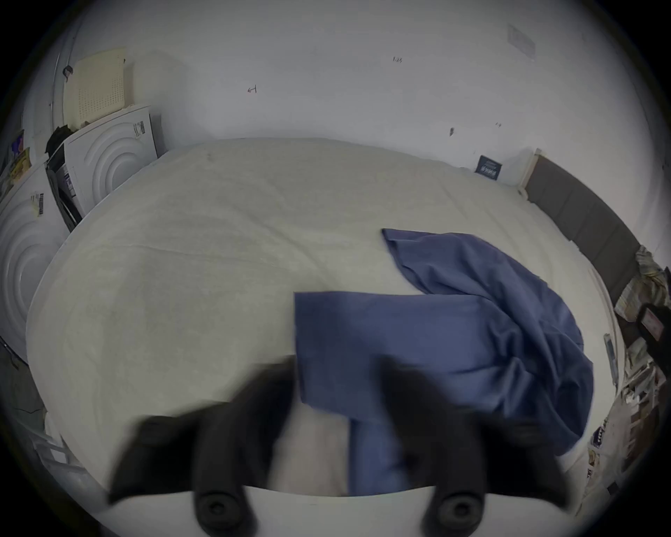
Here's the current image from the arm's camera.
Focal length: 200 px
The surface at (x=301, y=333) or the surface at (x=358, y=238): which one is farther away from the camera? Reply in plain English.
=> Of the pair the surface at (x=301, y=333) and the surface at (x=358, y=238), the one farther out is the surface at (x=358, y=238).
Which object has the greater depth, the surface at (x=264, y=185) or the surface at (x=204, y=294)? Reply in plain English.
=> Measured from the camera, the farther of the surface at (x=264, y=185) and the surface at (x=204, y=294) is the surface at (x=264, y=185).
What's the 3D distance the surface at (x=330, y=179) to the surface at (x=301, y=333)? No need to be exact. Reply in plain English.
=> The vector from the surface at (x=330, y=179) to the surface at (x=301, y=333) has a length of 348 mm.
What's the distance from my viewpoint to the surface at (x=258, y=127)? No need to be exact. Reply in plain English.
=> The camera sees the surface at (x=258, y=127) at a depth of 760 mm.
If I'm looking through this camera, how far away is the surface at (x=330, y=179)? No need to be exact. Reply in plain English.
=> The distance between the lens and the surface at (x=330, y=179) is 411 mm.
